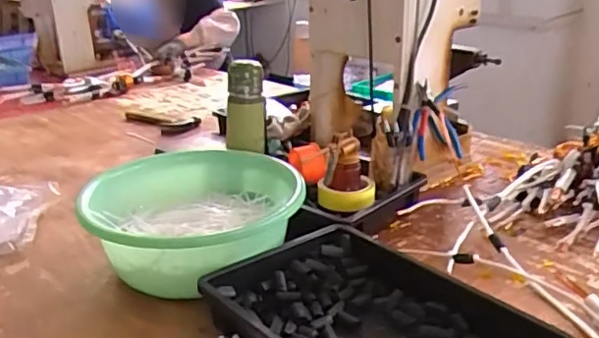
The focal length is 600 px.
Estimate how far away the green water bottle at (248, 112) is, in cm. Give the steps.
Edge pixels: (246, 59), (246, 151)
Physical span ≈ 16.8 cm
Apparent span = 151 - 59 = 92 px
Depth = focal length · physical span / apparent span = 600 · 16.8 / 92 = 109.6 cm
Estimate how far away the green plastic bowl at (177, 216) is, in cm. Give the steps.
Edge pixels: (75, 203), (303, 203)
Physical span ≈ 33.1 cm
Apparent span = 303 - 75 = 228 px
Depth = focal length · physical span / apparent span = 600 · 33.1 / 228 = 87.1 cm
